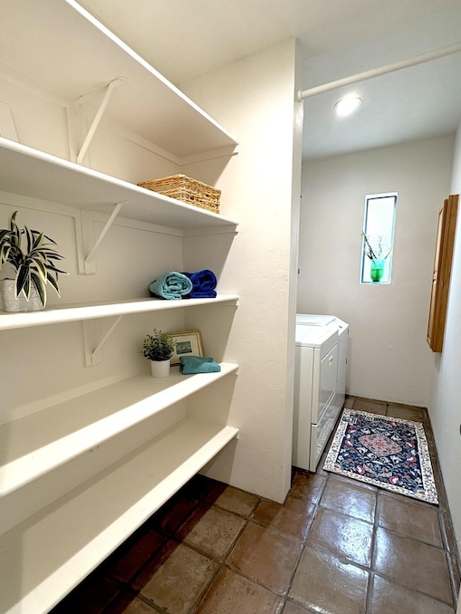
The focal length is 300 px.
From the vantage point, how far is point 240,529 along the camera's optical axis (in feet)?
5.02

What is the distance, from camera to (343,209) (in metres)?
3.34

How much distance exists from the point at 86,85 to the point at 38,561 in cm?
169

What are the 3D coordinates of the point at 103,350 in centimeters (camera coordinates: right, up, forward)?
(-62, -22, 143)

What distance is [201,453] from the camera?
1577mm

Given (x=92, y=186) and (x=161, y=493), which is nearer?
(x=92, y=186)

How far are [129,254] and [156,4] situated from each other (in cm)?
102

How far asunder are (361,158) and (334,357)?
6.80 ft

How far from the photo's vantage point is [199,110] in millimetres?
1357

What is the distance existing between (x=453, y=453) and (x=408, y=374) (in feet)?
4.80

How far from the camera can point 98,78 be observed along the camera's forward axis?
1.14 meters

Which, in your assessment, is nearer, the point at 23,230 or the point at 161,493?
the point at 23,230

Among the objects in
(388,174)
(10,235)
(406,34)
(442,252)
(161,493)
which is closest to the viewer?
(10,235)

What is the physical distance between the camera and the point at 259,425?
1744 millimetres

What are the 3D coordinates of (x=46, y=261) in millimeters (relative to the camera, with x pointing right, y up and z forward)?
(-652, 156, 1056)

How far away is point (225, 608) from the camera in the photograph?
3.74 feet

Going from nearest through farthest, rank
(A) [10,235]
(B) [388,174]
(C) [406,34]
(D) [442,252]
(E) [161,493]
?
(A) [10,235]
(E) [161,493]
(C) [406,34]
(D) [442,252]
(B) [388,174]

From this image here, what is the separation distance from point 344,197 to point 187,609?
3472 mm

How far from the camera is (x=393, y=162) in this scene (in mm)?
3098

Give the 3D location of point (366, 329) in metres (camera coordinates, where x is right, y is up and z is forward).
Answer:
(1.43, -0.26, 3.29)

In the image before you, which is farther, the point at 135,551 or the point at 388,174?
the point at 388,174

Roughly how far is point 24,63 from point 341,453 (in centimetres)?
276

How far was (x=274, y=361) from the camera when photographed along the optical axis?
1.68 metres
